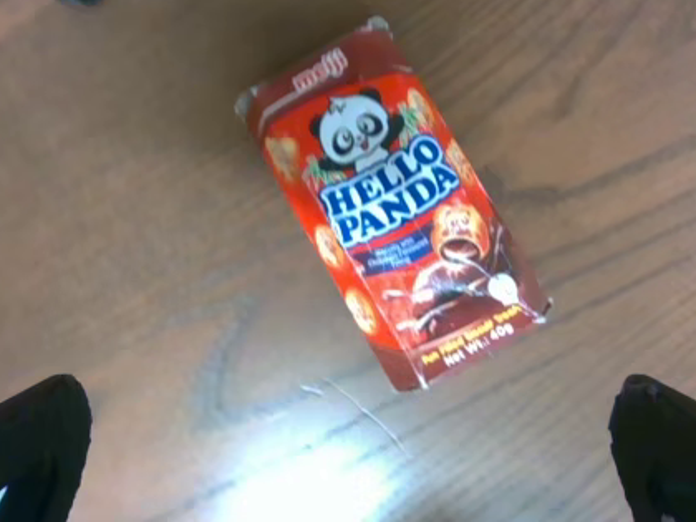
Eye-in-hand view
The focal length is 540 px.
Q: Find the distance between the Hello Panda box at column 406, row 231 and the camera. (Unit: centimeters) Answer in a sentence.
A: The Hello Panda box at column 406, row 231 has a depth from the camera of 21.7 cm.
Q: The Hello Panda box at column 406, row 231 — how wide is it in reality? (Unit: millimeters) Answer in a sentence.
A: To grasp the Hello Panda box at column 406, row 231, the gripper must open about 74 mm.
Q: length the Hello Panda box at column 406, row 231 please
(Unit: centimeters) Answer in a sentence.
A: The longest side of the Hello Panda box at column 406, row 231 is approximately 13.9 cm.
